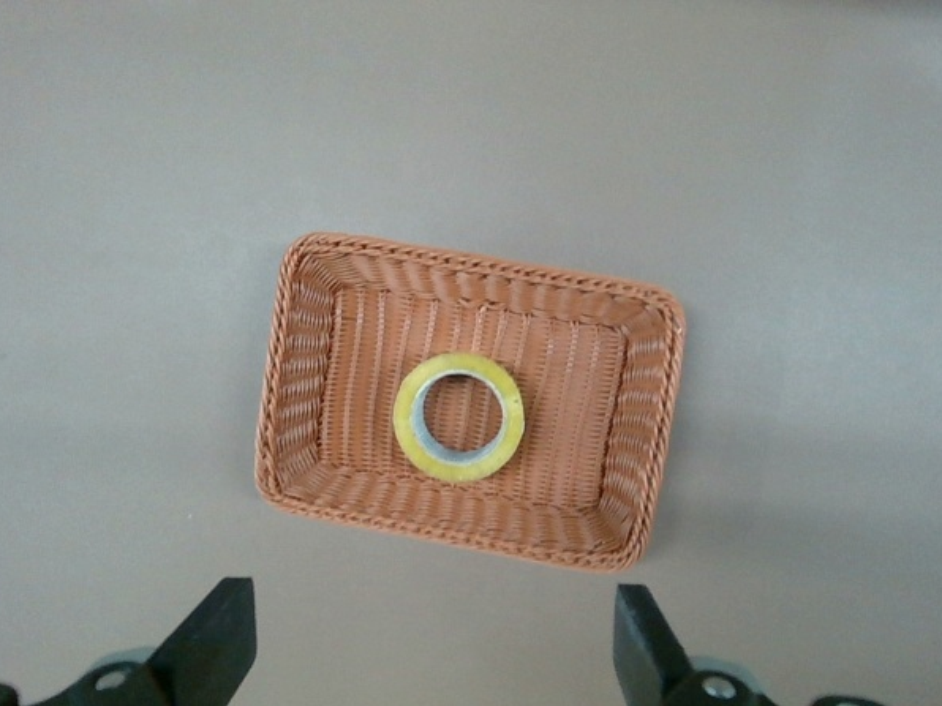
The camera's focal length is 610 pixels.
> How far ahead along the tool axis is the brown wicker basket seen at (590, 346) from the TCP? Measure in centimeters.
~41.1cm.
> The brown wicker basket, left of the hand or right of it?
Right.
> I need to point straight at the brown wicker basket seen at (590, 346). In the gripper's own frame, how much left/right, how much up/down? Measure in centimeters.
11.7cm right / 6.3cm up.
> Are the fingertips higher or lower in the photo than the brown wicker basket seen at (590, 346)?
Lower.
